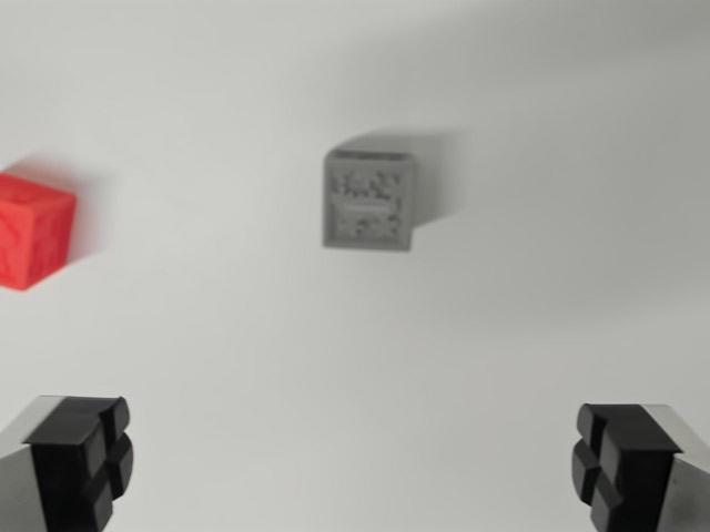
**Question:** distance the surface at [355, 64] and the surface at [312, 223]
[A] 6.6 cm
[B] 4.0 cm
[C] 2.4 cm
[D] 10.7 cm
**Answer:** [D]

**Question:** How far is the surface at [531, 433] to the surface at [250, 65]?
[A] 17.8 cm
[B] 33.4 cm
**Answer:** [B]

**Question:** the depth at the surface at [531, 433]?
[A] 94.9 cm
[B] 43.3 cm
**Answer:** [B]

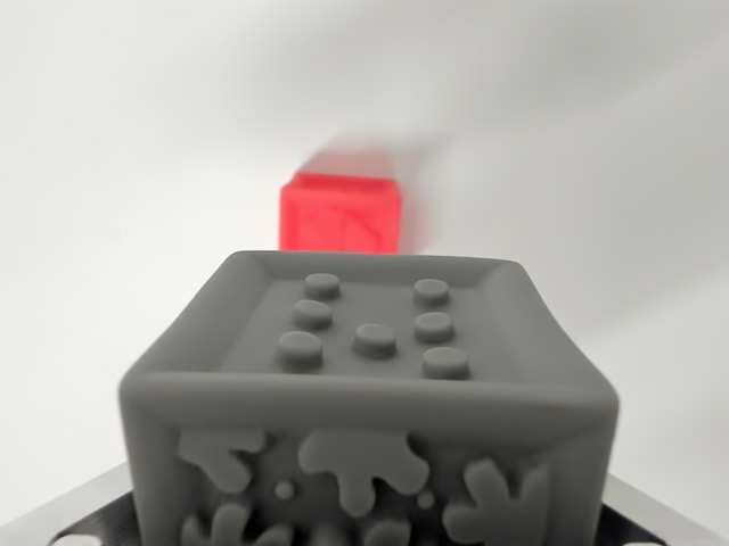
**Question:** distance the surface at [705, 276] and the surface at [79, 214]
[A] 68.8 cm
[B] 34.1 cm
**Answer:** [B]

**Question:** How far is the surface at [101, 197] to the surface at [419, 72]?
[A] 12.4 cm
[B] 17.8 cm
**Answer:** [B]

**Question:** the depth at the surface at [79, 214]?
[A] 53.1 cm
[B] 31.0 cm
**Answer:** [B]

